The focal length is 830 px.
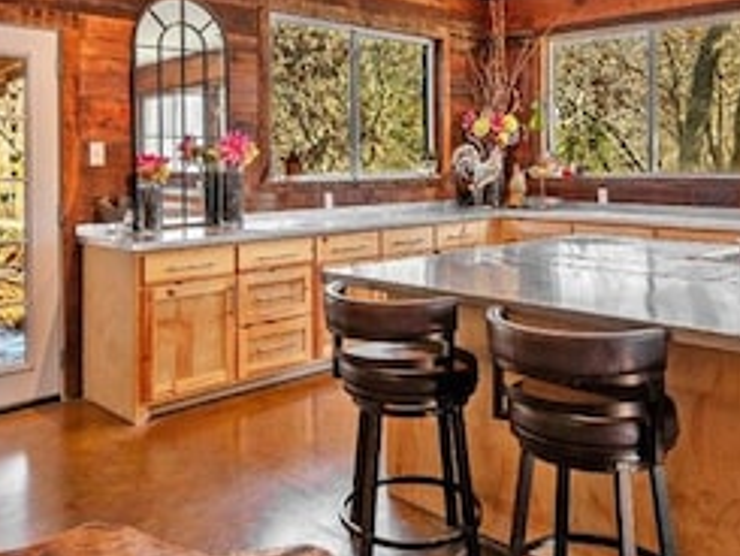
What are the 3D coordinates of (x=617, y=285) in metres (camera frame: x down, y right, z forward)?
(0.01, 0.76, 2.57)

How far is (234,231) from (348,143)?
1543 mm

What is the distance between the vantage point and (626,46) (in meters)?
5.94

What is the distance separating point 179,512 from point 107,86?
248cm

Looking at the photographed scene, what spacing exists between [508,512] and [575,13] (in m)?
4.36

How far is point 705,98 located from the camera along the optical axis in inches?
219

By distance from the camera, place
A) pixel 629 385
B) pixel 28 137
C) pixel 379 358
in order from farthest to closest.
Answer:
pixel 28 137
pixel 379 358
pixel 629 385

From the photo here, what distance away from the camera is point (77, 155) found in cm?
450

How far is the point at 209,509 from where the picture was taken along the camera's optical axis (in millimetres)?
3264

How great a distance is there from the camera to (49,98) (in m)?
4.35

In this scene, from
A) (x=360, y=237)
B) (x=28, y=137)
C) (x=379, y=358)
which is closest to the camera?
(x=379, y=358)

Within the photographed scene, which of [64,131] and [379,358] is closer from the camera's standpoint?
[379,358]

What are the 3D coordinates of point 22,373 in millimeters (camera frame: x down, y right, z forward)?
(465, -1819, 4469)

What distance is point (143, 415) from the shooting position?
13.9 ft

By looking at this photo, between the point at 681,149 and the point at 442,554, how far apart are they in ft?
12.9

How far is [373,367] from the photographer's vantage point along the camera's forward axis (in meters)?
2.55

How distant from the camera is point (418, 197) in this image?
641cm

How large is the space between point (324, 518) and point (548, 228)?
3215 millimetres

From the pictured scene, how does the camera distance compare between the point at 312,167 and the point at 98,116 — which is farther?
the point at 312,167

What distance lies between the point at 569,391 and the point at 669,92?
4.10 meters

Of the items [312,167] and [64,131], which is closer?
[64,131]

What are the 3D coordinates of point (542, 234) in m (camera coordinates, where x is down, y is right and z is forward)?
(-0.34, 1.20, 5.76)

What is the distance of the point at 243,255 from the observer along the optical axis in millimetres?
4535
